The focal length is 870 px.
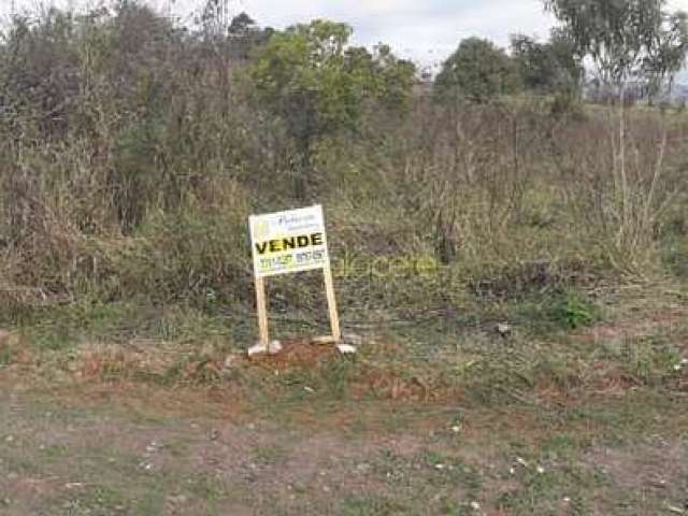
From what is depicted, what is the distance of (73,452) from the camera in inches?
164

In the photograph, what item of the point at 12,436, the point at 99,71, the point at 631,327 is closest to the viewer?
the point at 12,436

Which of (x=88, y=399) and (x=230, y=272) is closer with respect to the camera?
(x=88, y=399)

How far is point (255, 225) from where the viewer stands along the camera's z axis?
18.1 feet

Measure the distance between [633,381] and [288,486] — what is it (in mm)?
2229

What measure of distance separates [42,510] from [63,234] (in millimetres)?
3405

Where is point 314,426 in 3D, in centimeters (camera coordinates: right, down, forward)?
(-15, 86, 445)

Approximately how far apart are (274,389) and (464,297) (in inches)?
69.4

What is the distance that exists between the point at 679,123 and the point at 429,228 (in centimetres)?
493

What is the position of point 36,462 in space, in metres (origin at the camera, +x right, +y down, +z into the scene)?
(-1.43, 0.95, 4.02)

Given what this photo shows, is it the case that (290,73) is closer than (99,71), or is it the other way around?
(99,71)

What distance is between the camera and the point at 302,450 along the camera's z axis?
4.12 m

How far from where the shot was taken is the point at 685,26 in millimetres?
16766

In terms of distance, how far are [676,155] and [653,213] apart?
226 cm

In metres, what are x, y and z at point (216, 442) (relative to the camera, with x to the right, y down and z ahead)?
(-0.62, 0.90, 4.23)

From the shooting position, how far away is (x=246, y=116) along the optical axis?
790 centimetres

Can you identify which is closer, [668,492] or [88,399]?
[668,492]

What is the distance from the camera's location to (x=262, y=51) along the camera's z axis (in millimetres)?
9922

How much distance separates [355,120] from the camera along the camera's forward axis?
31.7 ft

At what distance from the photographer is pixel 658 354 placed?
5.13 m

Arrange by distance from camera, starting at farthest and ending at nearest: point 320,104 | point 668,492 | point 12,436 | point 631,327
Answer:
point 320,104, point 631,327, point 12,436, point 668,492

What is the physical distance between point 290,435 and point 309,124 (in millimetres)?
5805

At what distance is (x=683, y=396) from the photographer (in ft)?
15.5
